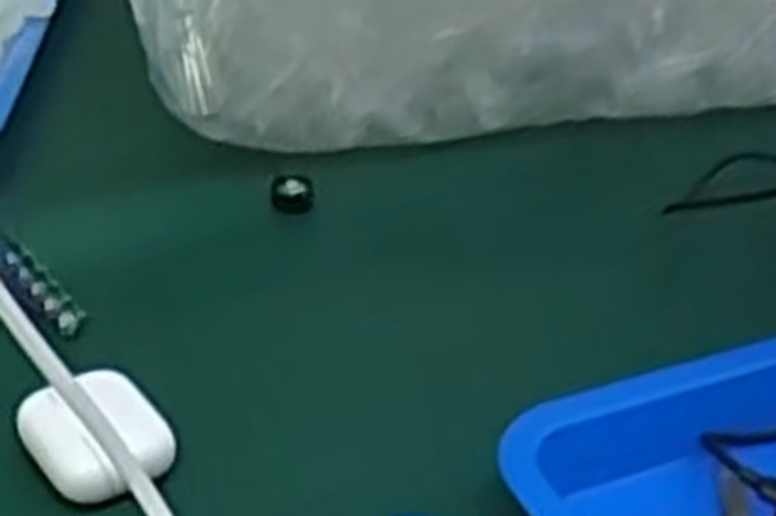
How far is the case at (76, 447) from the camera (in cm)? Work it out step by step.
Endpoints: (35, 464), (156, 406)
True size ~ 5.1 cm
Size in the image = sqrt((156 - 35)**2 + (464 - 406)**2) = 134 px
Focal length ~ 1370 px
Distance from the camera = focal length * true size / size in the image = 1370 * 5.1 / 134 = 52.1 cm
